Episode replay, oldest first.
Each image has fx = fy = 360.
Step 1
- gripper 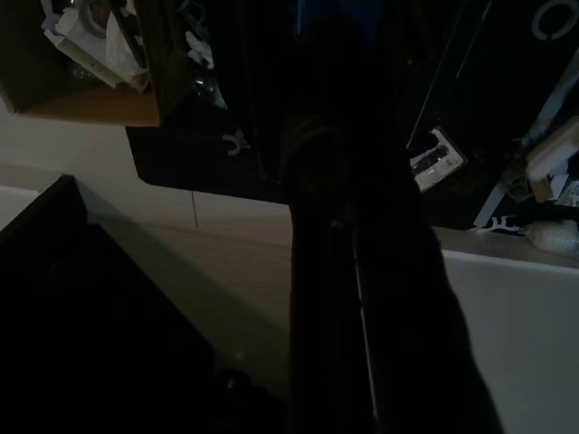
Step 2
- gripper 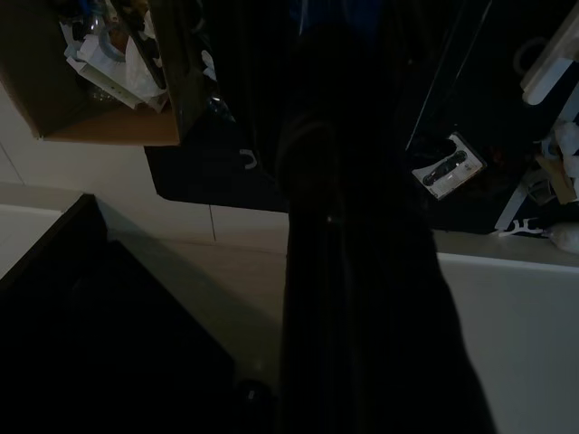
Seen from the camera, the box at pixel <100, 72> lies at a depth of 516 millimeters.
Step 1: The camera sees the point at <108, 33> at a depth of 477 millimeters.
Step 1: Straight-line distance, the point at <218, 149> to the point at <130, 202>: 264 millimeters.
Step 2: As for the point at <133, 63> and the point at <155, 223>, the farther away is the point at <155, 223>.
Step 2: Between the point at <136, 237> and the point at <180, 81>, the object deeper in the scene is the point at <136, 237>.
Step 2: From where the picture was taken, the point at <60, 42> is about 533 millimeters away.
